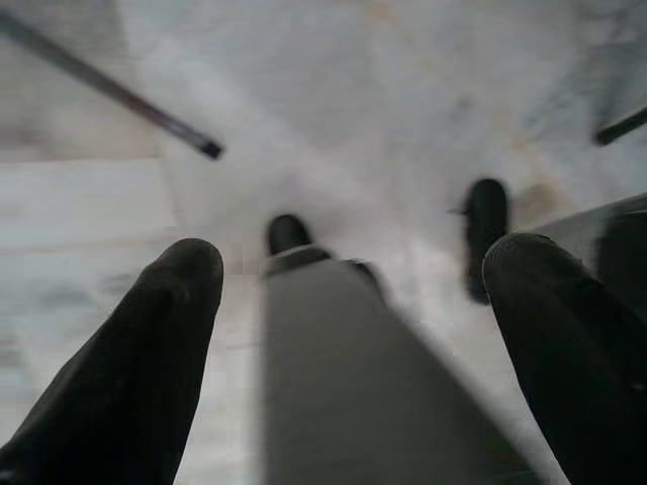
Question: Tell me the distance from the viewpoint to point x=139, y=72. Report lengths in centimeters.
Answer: It's 51.7 centimeters away.

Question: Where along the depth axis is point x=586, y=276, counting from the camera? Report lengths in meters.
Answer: Estimated at 0.077 meters.

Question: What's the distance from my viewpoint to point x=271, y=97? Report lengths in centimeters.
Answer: It's about 54.1 centimeters away.

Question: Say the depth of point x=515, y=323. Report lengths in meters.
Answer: It's roughly 0.090 meters from the lens.

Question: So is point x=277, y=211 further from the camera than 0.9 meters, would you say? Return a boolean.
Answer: False

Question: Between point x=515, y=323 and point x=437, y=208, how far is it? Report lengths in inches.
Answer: Around 20.5 inches.

